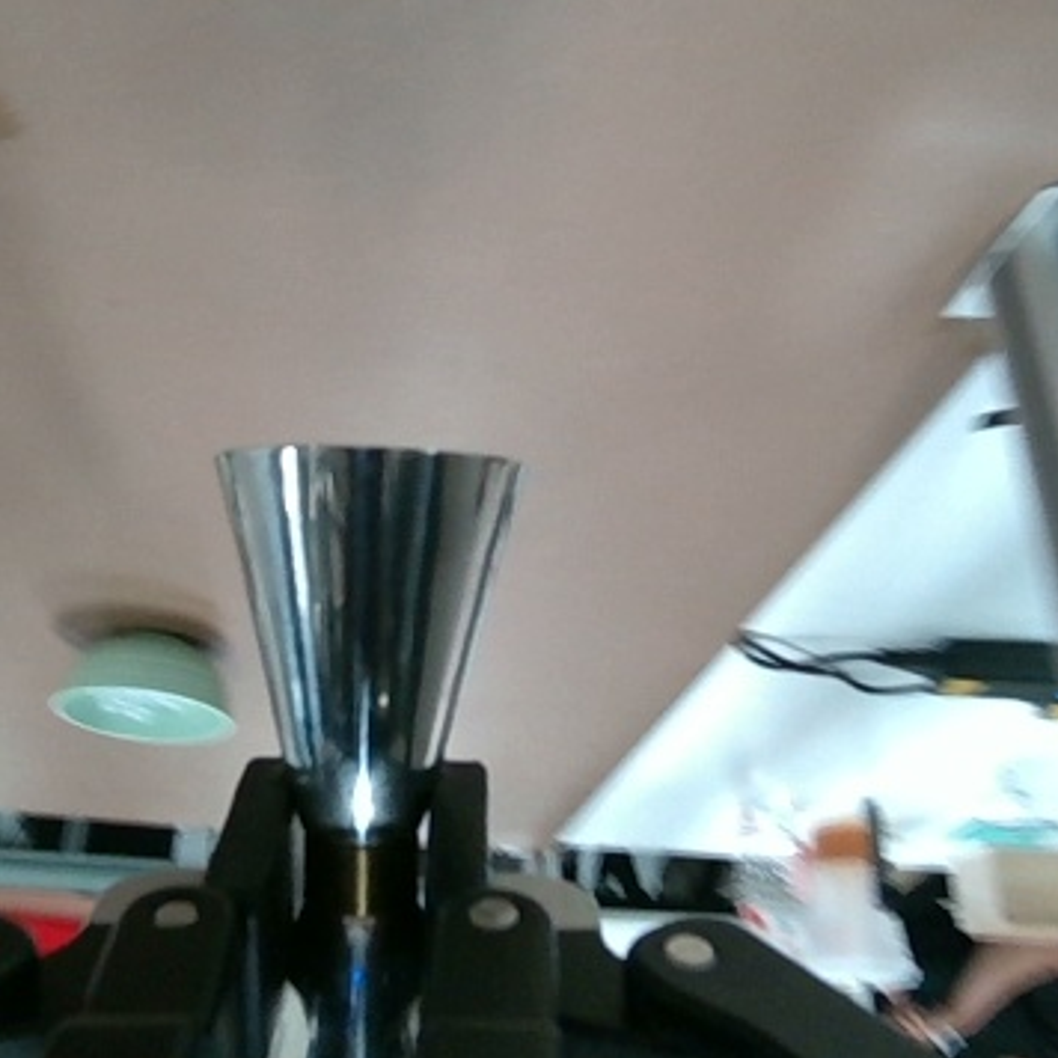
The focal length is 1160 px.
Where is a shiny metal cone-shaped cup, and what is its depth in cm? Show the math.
Location: (370, 545)
Edges: (351, 836), (369, 450)
Size in the image = √((369 - 351)² + (836 - 450)²) = 386 px
True size ≈ 4.7 cm
Distance from the camera = focal length × true size / size in the image = 1160 × 4.7 / 386 = 14.1 cm
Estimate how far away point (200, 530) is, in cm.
71.5
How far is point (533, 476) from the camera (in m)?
0.638
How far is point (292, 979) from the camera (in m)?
0.139
